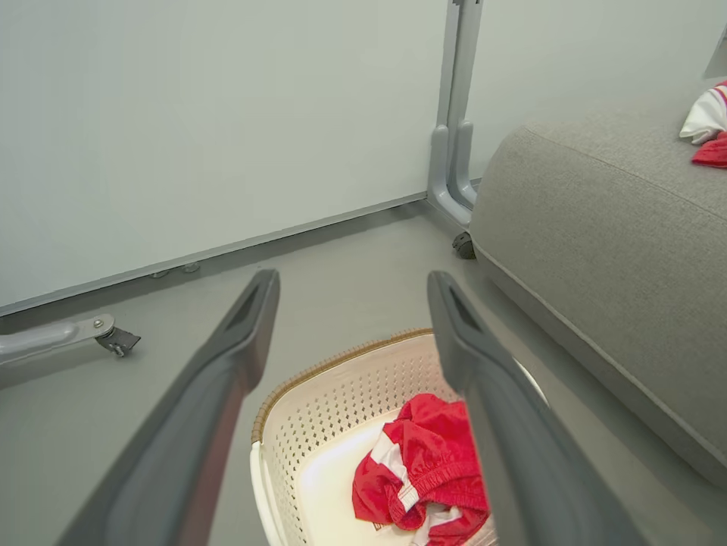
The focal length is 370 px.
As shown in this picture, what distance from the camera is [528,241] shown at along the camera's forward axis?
0.559 m

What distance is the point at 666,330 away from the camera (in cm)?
41.3

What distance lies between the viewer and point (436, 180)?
2.865 feet

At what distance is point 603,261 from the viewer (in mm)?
460

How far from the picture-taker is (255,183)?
27.43 inches

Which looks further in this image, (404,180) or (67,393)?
(404,180)

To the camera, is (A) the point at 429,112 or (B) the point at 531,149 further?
(A) the point at 429,112

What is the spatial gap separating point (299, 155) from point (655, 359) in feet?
2.044

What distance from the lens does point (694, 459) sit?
0.446 metres

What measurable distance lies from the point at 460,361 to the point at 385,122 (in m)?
0.736

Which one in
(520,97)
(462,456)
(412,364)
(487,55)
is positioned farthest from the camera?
(520,97)

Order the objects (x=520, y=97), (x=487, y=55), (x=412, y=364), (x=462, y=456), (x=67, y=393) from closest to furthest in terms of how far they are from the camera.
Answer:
(x=462, y=456)
(x=412, y=364)
(x=67, y=393)
(x=487, y=55)
(x=520, y=97)

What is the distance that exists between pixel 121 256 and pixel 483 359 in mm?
750

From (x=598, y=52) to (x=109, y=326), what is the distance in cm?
120.0

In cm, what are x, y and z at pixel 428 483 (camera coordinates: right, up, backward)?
(7.3, -23.8, -42.8)

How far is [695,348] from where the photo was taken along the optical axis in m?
0.392

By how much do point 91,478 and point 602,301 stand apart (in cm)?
71.7

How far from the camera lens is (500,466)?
0.066 metres

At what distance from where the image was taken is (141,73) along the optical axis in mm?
514

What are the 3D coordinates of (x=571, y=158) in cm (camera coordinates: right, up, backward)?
(27.1, 14.9, -49.1)

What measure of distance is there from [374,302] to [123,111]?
0.532 m

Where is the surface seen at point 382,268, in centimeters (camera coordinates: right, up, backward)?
(4.1, 1.0, -80.7)

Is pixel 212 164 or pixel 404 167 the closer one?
pixel 212 164
